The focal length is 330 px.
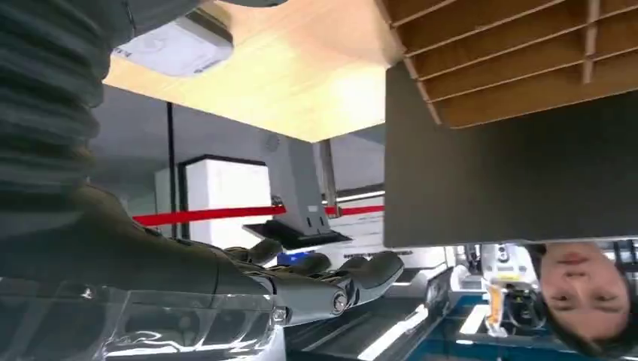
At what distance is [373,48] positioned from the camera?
389 mm

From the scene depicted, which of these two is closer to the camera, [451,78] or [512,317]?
[451,78]

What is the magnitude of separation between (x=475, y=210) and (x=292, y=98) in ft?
1.092

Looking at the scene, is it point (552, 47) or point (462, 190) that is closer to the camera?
point (552, 47)

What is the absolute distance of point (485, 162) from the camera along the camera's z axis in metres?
0.305

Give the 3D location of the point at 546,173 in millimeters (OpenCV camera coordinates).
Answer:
(194, -8, 276)

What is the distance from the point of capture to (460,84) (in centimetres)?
24.4

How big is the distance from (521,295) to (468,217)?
6.454 ft

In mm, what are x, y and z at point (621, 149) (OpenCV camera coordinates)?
(238, -26, 254)

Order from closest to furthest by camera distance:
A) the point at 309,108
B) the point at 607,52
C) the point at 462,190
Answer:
1. the point at 607,52
2. the point at 462,190
3. the point at 309,108

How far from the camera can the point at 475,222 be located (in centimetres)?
29.6

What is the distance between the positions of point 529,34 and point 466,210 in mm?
156

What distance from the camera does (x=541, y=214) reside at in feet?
0.885

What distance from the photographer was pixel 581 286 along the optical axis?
68.6 cm

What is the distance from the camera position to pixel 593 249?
70.2 cm

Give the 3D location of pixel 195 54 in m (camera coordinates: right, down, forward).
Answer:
(-0.123, -0.127, 0.321)

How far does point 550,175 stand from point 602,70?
0.089m

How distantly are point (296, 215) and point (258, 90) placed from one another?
1049mm

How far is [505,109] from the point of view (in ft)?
0.820

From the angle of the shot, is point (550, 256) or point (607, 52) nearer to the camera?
point (607, 52)

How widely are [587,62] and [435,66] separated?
0.093 m

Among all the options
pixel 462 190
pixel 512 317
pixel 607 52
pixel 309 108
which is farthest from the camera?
pixel 512 317

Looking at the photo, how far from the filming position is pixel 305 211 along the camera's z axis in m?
1.506
